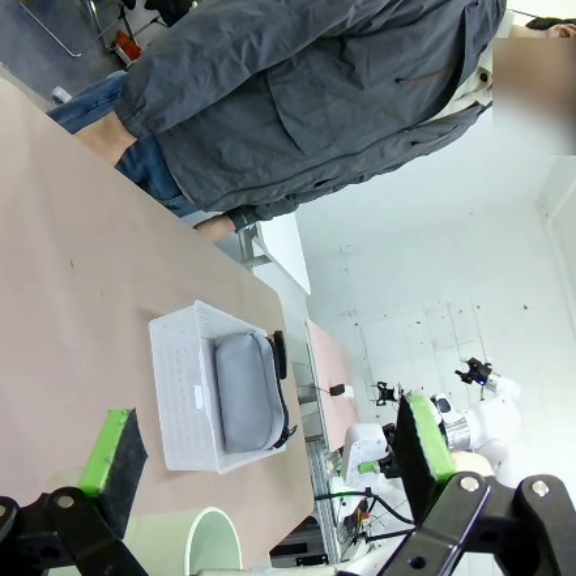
Query: What is the maximum extent of the grey pouch?
a) 157.8 cm b) 38.6 cm c) 19.1 cm d) 78.0 cm
Result: c
Query: To grasp the grey pouch, what opening width is needed?
a) 20.8 cm b) 4.9 cm c) 10.1 cm d) 42.8 cm
Result: c
